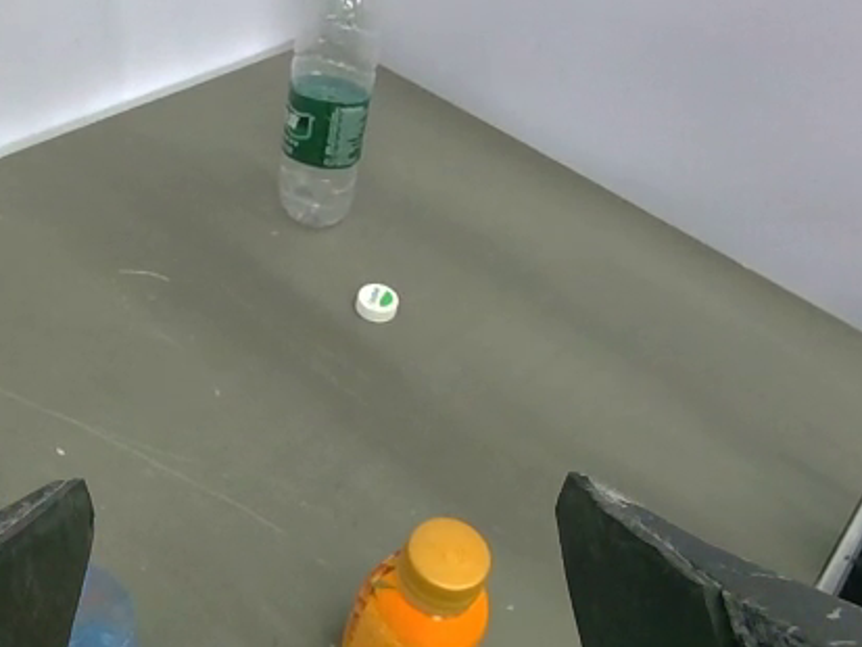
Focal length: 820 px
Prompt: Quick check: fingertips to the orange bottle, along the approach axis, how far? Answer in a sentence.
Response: I'd say 8.0cm.

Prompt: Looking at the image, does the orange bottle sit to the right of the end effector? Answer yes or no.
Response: yes

